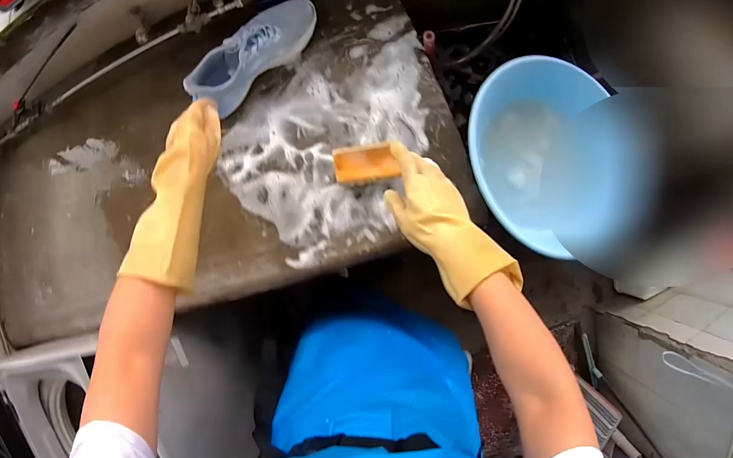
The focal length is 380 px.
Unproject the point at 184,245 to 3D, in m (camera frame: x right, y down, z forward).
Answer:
(-0.188, 0.017, 0.359)

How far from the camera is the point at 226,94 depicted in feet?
1.921

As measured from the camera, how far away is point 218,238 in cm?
63.8

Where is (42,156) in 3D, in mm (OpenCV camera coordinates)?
(-747, -177, 625)

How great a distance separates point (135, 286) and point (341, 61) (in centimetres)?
53.2

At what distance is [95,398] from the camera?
236 millimetres

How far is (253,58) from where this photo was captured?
0.553m

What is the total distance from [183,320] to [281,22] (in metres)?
0.653

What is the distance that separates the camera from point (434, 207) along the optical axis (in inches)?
18.30

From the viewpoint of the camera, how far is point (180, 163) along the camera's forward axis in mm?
379

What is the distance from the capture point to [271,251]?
2.062 feet

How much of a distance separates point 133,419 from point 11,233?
0.810 meters

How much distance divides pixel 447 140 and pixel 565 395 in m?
0.478

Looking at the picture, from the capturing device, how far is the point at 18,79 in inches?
19.11

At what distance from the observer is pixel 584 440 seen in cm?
25.2

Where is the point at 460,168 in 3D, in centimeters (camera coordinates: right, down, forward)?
(16.9, -10.5, 64.8)

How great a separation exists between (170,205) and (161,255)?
5.9 centimetres
